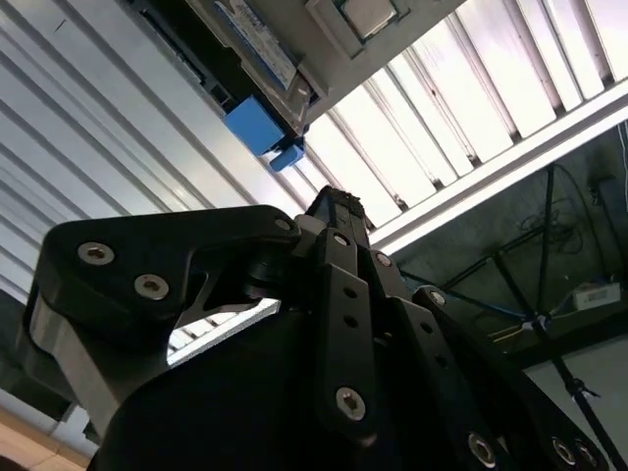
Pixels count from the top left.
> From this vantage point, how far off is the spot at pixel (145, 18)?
17.8 cm
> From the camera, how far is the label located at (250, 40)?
22.4 cm
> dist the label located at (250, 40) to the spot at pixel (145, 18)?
6.3 cm
